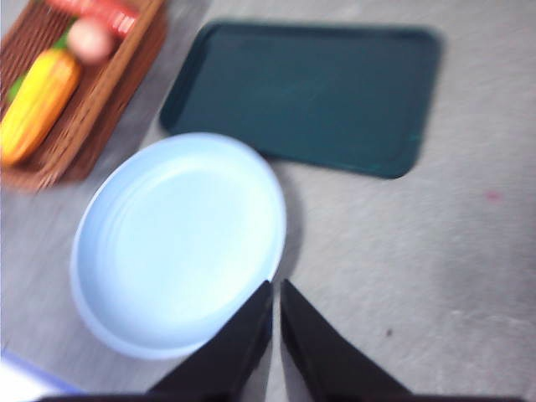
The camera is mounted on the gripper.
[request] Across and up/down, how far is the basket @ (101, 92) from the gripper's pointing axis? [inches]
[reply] Move 6.5 in left and 1.4 in up.
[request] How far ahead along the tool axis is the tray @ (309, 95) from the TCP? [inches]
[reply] That'd be 11.0 in.
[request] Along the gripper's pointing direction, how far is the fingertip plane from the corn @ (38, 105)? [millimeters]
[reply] The corn @ (38, 105): 321 mm.
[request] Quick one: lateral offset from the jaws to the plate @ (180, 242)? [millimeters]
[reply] Maybe 87 mm left.
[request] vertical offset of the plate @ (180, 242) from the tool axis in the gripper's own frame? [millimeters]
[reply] Shift 90 mm down.
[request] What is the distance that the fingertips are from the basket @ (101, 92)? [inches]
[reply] Approximately 12.7 in.
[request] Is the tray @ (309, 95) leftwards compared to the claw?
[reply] No
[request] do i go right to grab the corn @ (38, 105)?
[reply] No
